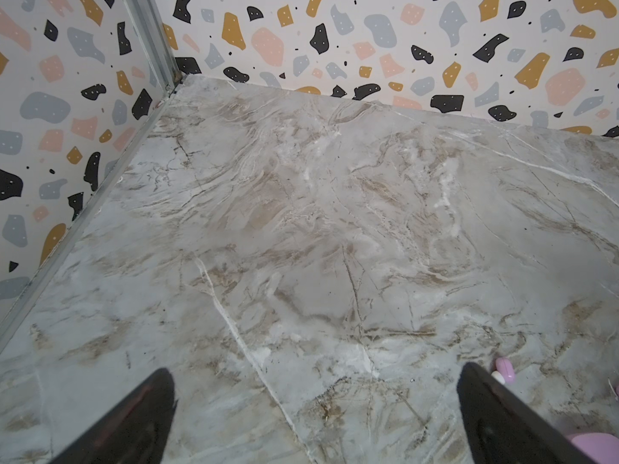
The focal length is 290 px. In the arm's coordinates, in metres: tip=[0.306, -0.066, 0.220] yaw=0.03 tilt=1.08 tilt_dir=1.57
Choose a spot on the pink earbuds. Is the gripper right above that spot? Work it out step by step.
Pink earbuds: at (504, 370)
Going straight down, the gripper lands at: (300, 419)
Offset right in the image: about 0.202 m
Offset up in the image: about 0.035 m
Image right, in the arm's axes = (cos(yaw), sin(yaw)) = (cos(0.03), sin(0.03)) = (1.000, 0.030)
Image up, in the arm's axes = (-sin(yaw), cos(yaw)) = (-0.030, 1.000)
Move = offset right * image right + offset up * image up = 0.202 * (1.000, 0.030) + 0.035 * (-0.030, 1.000) = (0.201, 0.041) m
New position = tip + move = (0.306, -0.066) + (0.201, 0.041) = (0.507, -0.025) m
Distance to move = sqrt(0.201^2 + 0.041^2) = 0.205 m
Lined up (within 0.02 m)? 0.205 >= 0.02, so no
